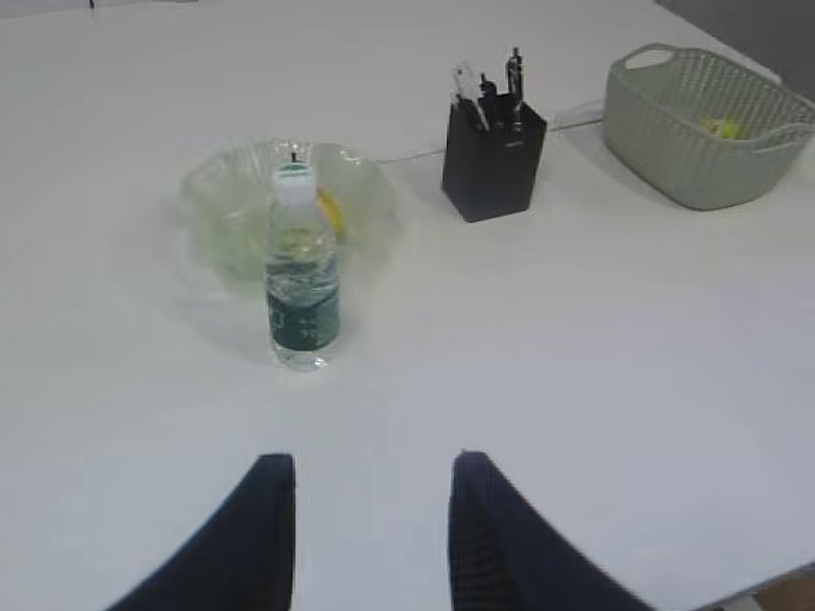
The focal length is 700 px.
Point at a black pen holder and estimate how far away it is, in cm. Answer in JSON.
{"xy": [490, 167], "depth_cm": 70.4}
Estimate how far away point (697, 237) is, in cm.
72.0
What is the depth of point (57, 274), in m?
0.680
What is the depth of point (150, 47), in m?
1.062
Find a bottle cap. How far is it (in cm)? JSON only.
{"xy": [293, 179], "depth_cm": 47.7}
